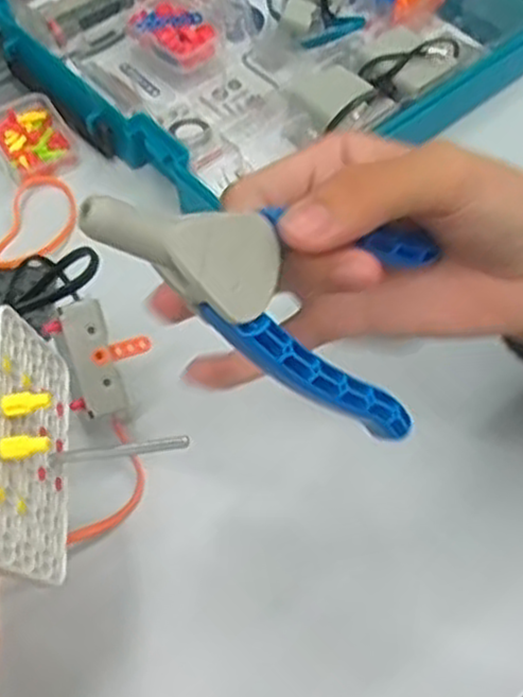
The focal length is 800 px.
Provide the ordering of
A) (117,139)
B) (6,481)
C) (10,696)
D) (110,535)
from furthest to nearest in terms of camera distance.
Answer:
1. (117,139)
2. (110,535)
3. (10,696)
4. (6,481)

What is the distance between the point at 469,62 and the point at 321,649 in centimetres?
35.2

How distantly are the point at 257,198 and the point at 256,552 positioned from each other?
0.18 m

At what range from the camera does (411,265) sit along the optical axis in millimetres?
278

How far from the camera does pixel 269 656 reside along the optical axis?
351mm

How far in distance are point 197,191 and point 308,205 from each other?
0.717ft

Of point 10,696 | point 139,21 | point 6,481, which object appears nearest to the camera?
point 6,481

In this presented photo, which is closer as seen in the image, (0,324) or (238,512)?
(0,324)

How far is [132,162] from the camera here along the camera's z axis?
0.49 m

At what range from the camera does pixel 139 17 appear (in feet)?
1.73

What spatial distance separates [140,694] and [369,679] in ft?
0.33

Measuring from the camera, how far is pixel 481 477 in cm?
39.5

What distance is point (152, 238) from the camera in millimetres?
209

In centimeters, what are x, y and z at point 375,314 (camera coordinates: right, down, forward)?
(4.1, -1.2, 29.2)

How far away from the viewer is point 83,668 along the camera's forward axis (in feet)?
1.10

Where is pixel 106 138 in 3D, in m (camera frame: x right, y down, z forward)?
(-0.094, -0.127, 0.479)

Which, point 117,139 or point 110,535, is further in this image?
point 117,139

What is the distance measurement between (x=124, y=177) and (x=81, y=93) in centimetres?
5.8

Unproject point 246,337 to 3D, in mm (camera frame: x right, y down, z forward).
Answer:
(-4, -3, 231)

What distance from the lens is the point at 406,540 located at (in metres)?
0.38

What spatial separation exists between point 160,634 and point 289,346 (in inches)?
6.96

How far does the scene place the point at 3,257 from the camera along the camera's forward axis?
451 millimetres

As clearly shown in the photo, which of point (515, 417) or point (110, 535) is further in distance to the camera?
point (515, 417)
